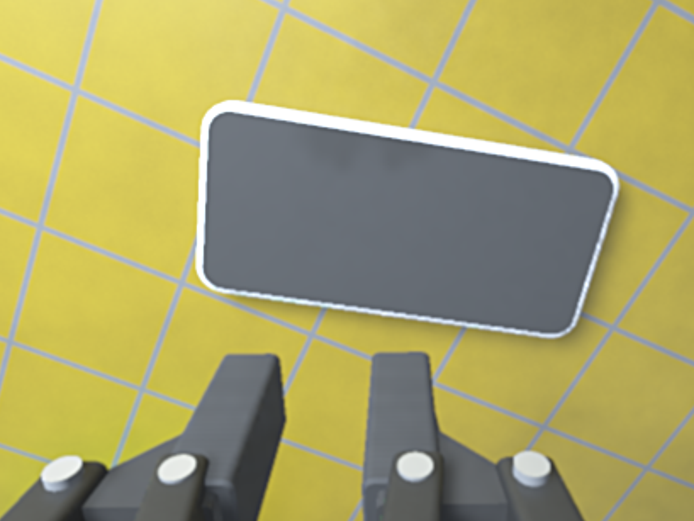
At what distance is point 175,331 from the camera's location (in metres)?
0.232

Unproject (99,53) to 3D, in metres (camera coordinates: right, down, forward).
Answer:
(-0.082, -0.070, 0.191)

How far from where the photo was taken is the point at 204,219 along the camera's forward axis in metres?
0.203

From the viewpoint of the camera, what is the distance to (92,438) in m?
0.256

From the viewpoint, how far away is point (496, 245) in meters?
0.198

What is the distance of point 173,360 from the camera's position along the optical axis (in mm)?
238

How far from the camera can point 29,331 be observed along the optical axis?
0.776 ft

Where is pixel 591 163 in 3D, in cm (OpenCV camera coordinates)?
(8.6, -3.4, 18.5)

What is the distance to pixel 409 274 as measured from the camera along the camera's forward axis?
0.205 metres

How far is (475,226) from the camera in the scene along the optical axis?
196mm
